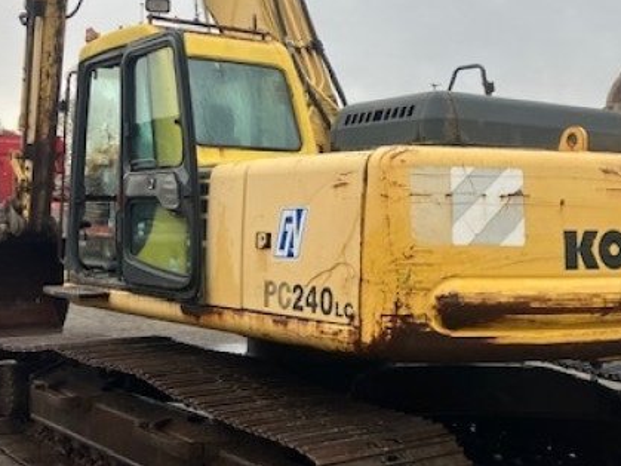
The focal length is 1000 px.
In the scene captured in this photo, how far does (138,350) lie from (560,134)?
271 centimetres

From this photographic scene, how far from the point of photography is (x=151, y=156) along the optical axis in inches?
201

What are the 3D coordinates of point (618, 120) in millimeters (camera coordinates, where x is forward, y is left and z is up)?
(4528, -1410, 512)

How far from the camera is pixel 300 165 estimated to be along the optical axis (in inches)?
157

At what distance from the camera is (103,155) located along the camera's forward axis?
5.72 meters

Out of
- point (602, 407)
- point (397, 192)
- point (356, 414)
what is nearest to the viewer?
point (397, 192)

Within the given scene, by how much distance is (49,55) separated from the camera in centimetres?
906

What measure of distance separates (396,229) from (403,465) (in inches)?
37.7

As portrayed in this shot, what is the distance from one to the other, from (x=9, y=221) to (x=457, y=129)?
6.39m

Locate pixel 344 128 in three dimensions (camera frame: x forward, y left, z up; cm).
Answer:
(458, -16, 48)

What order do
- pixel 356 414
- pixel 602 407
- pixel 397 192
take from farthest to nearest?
pixel 602 407 → pixel 356 414 → pixel 397 192

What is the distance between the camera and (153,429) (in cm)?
496

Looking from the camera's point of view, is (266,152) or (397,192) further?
(266,152)

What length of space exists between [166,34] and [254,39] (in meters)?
0.86

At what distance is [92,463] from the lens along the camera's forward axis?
5752mm

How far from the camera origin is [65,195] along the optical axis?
6.21 m

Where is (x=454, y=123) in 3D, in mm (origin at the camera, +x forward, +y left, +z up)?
(4076, -589, 446)

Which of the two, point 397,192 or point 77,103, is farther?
point 77,103

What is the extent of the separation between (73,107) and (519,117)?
2.84 m

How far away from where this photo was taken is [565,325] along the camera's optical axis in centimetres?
371

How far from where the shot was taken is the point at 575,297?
369 centimetres

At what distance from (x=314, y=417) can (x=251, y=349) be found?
1734mm

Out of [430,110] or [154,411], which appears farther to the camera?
[154,411]
